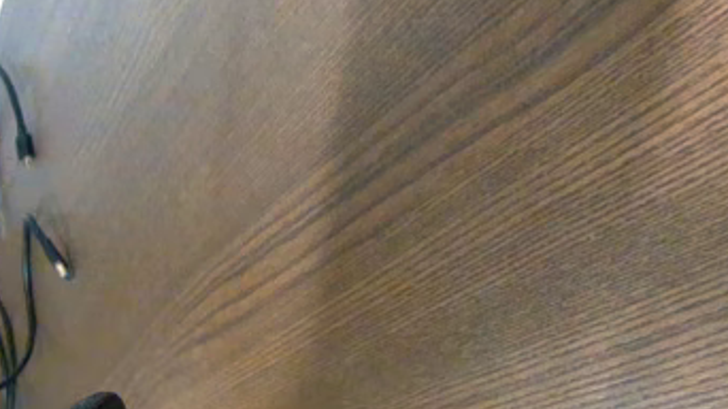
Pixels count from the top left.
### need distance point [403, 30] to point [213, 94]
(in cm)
About 14.9 cm

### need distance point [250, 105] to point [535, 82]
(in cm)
About 16.9 cm

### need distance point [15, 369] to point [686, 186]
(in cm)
About 71.3 cm

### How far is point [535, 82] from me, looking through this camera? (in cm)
About 19.5 cm

